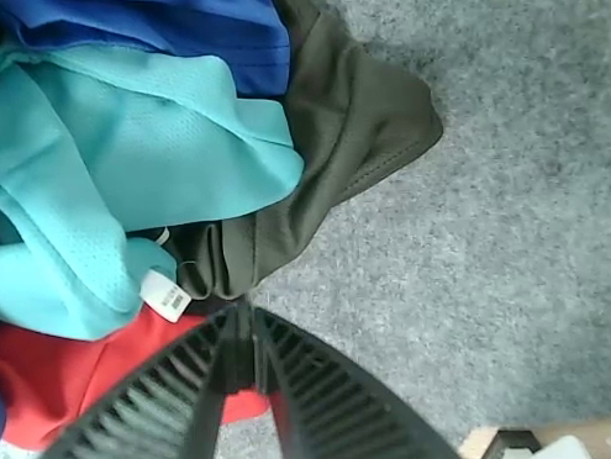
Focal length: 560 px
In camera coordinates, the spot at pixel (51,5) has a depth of 14.6 cm.
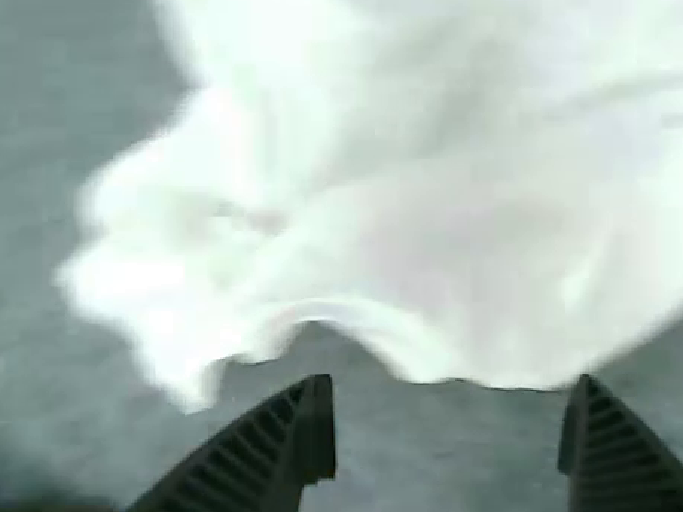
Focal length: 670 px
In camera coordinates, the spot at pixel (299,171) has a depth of 30.0 cm.
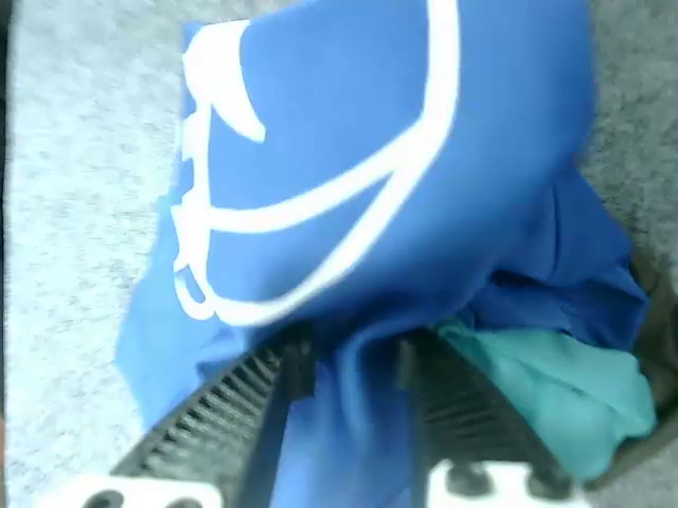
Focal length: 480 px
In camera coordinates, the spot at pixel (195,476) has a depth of 7.8 cm.
